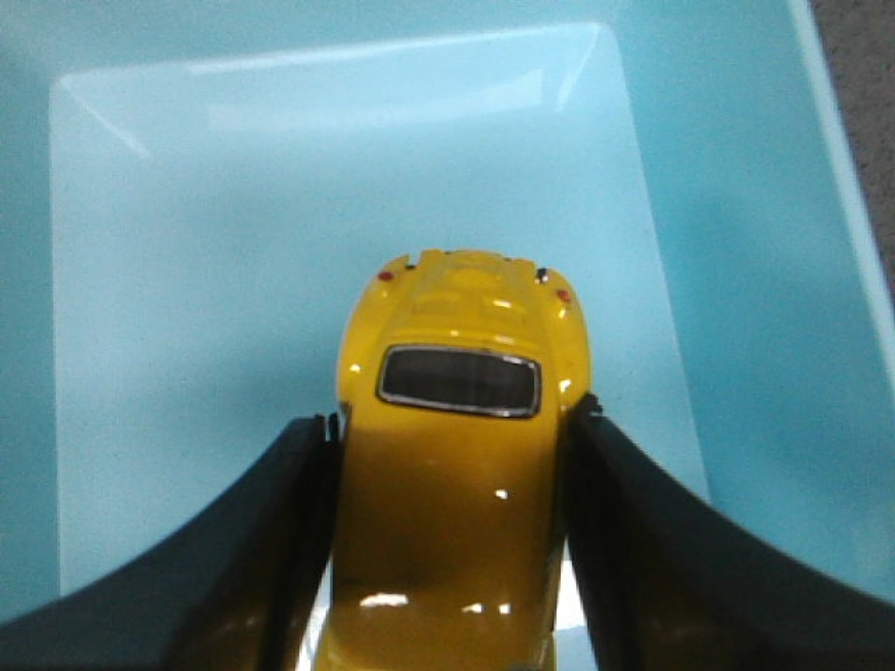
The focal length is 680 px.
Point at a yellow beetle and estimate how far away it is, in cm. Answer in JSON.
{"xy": [464, 362], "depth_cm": 11.3}
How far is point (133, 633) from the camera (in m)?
0.060
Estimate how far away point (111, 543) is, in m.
0.233
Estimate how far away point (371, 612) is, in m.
0.107
